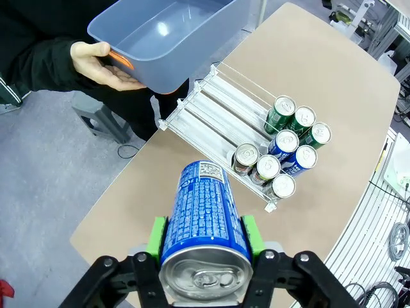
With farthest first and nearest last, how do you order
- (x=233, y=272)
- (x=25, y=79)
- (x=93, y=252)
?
(x=93, y=252) > (x=25, y=79) > (x=233, y=272)

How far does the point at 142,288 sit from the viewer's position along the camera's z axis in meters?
0.08

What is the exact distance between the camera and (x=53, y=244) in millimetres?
1359

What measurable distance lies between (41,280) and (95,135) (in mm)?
1247

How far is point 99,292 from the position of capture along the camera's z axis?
0.08 m

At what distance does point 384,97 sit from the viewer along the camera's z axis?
0.66 metres

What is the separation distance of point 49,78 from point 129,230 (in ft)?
1.39

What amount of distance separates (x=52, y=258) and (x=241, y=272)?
1.84 metres

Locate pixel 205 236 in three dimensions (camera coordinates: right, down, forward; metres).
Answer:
(0.000, 0.038, 0.104)

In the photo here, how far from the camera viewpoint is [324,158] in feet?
1.99

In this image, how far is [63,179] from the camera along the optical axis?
1499 mm

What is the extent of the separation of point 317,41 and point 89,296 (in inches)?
36.61

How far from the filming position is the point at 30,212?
1.42m

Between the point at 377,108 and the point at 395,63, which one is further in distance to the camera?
the point at 395,63

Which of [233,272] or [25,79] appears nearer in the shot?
[233,272]

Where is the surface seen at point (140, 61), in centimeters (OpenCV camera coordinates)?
(-9.4, -13.5, 30.4)

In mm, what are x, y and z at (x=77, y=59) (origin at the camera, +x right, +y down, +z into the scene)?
(-227, -169, 337)

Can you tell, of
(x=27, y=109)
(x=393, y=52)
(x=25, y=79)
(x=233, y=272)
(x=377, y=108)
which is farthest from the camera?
(x=27, y=109)

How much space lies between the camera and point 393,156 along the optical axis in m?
0.72

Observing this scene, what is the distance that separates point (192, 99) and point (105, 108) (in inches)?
31.05

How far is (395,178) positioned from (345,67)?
1.589ft

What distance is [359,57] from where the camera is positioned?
2.312 feet

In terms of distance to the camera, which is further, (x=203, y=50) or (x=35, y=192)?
(x=35, y=192)
